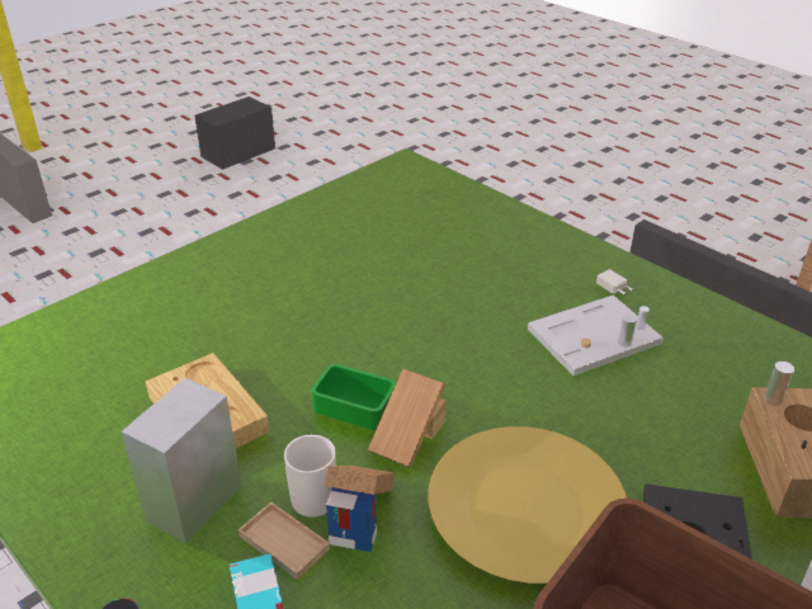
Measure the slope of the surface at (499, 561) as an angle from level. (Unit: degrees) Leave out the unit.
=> 21
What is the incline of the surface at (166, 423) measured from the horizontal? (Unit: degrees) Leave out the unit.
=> 0
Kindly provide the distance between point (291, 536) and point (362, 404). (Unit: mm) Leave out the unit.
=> 260
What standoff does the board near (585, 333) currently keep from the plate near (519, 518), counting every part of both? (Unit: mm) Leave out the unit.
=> 158
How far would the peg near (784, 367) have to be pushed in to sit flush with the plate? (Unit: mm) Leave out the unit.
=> 62
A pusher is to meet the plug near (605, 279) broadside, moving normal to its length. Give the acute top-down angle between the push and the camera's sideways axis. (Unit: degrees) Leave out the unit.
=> 37
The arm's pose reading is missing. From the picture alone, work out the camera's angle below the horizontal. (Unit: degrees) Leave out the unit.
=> 37
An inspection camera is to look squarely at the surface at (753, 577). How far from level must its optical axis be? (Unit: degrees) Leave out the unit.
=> 0
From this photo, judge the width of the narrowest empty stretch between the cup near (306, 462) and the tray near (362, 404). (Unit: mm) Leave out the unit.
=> 117
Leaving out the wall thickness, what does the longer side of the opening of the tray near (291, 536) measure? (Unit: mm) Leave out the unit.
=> 101
